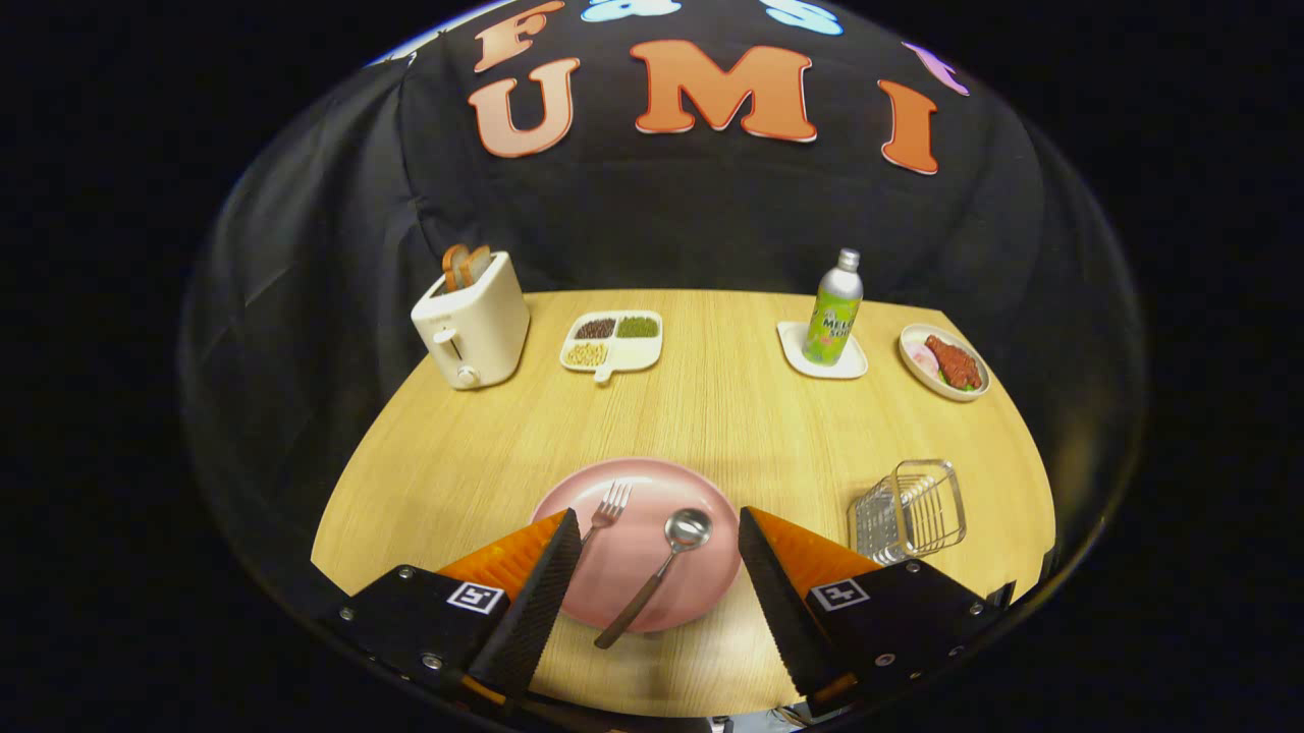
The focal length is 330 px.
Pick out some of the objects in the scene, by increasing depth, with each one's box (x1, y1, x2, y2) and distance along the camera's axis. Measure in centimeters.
1. pink plate: [532, 457, 741, 632], 28.3 cm
2. silver spoon: [594, 508, 712, 649], 30.2 cm
3. silver fork: [582, 481, 632, 546], 33.1 cm
4. green bottle: [803, 248, 863, 365], 39.1 cm
5. white toaster: [411, 251, 530, 390], 41.9 cm
6. bread slice: [442, 243, 469, 292], 42.8 cm
7. white divided dish: [777, 322, 868, 379], 47.7 cm
8. white divided dish: [899, 324, 991, 402], 50.6 cm
9. white divided dish: [559, 309, 664, 384], 52.1 cm

